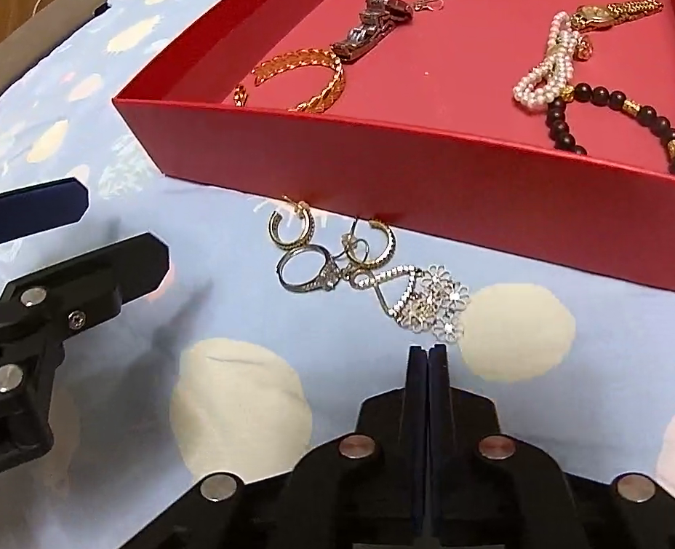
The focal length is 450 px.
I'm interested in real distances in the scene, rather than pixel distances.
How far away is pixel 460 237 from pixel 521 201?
0.102 ft

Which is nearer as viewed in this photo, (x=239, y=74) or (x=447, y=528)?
(x=447, y=528)

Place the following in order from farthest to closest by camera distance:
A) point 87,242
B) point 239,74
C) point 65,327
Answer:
point 239,74, point 87,242, point 65,327

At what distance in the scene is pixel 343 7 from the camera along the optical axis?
0.834 feet

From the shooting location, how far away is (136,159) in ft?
0.739

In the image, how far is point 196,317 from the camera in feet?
0.519

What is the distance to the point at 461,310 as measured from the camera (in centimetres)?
13.2

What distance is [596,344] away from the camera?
0.114m

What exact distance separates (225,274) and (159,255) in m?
0.041

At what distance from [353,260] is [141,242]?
0.070 m

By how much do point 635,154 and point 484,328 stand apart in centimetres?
9.5

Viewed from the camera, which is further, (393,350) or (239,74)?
(239,74)

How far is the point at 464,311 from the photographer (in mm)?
132

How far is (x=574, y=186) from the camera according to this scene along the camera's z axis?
0.098 m

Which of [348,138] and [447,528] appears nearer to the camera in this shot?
[447,528]

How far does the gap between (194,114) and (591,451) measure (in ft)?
0.541

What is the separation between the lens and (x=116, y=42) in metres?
0.355

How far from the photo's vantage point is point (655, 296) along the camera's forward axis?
0.372ft

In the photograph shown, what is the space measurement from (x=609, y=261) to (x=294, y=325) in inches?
3.97

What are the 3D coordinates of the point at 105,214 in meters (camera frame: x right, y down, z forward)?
(-0.122, -0.028, 0.209)

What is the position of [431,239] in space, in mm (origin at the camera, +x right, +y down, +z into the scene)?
(32, -12, 148)

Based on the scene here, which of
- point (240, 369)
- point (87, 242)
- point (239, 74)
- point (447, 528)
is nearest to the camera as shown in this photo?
point (447, 528)

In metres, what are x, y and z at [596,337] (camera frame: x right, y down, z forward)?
(0.074, 0.020, 0.114)
